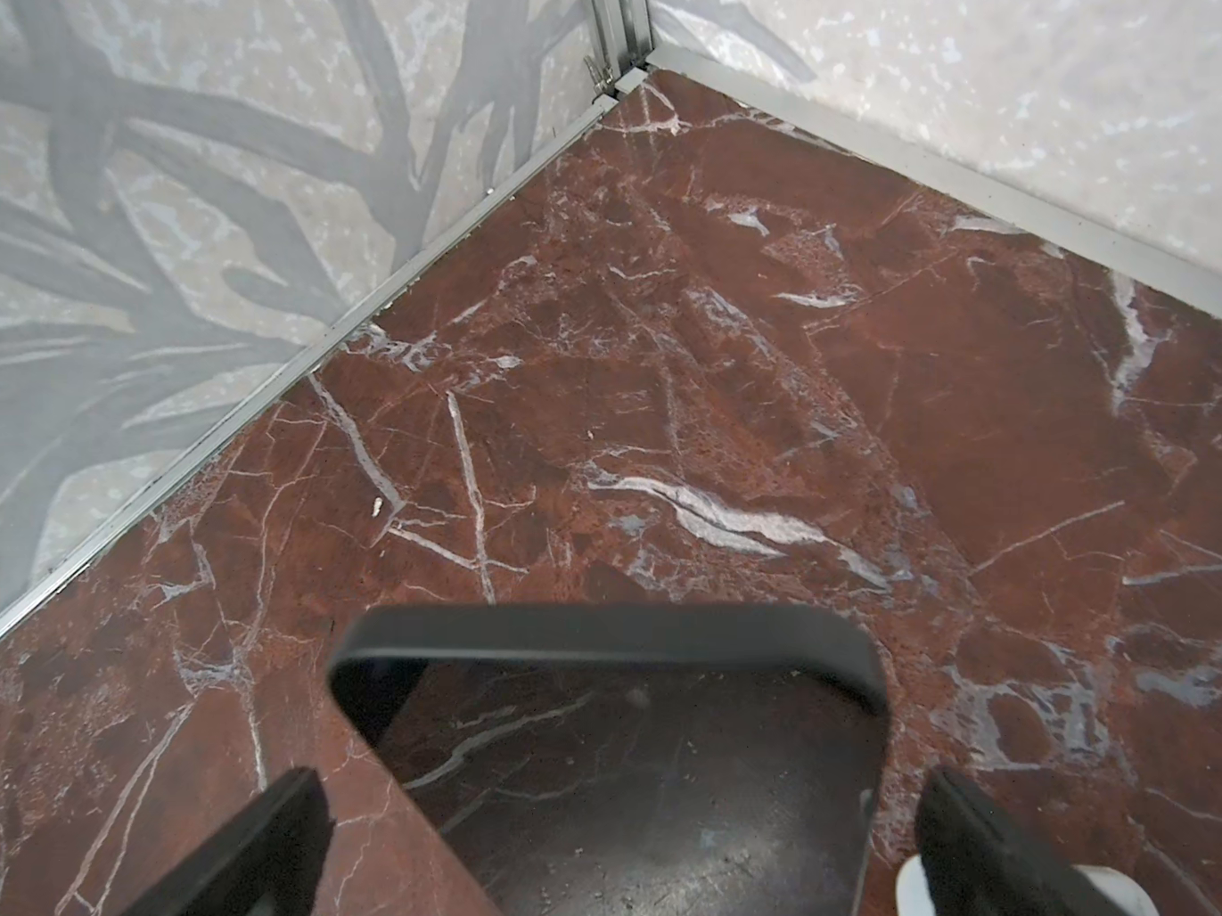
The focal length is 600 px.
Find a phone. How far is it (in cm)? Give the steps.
Position in the image: (647, 810)
Edge pixels: (414, 801), (878, 801)
Span in pixels = 878 − 414 = 464 px
Actual span ≈ 7.0 cm
Depth = focal length × actual span / span in pixels = 600 × 7.0 / 464 = 9.1 cm
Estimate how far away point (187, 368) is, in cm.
36.7
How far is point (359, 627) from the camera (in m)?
0.076
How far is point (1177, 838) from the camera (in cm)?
17.4
